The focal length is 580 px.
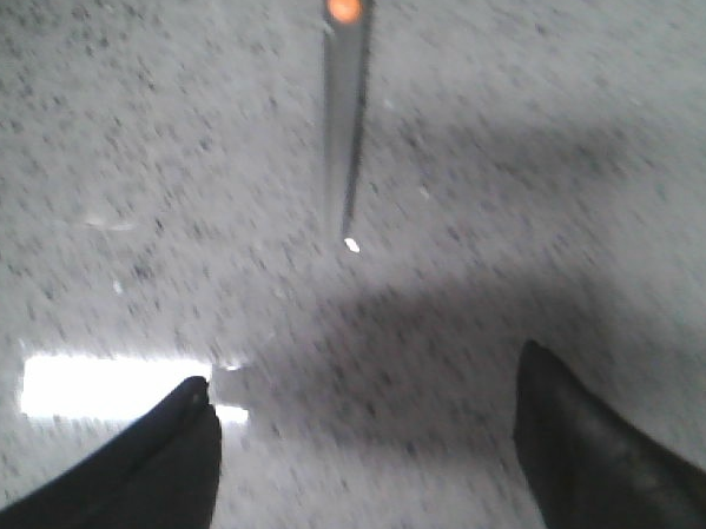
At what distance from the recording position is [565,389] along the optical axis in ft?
0.327

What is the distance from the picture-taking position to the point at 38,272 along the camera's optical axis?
7.61 inches

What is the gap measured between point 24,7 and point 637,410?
0.247m

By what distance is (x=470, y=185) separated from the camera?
198 mm

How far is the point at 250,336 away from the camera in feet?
0.638

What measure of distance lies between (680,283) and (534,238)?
0.052m

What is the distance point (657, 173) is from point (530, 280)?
0.058 m

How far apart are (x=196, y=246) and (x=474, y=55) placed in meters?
0.116

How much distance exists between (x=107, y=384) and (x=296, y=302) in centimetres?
6.7

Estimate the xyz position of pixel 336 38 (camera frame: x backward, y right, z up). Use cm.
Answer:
(-19.8, -0.6, 7.7)

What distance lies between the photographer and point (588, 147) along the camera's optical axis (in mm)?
200

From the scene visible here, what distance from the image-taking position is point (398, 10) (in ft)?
0.657

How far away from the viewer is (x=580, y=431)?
0.288ft

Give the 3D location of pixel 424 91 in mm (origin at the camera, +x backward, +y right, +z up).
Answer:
(-199, 25, 60)

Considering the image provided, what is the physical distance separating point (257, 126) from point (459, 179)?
7.1cm

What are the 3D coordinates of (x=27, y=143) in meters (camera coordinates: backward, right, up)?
(-0.195, -0.108, 0.040)

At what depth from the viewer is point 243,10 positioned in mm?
199

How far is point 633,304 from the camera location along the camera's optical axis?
19.8 centimetres
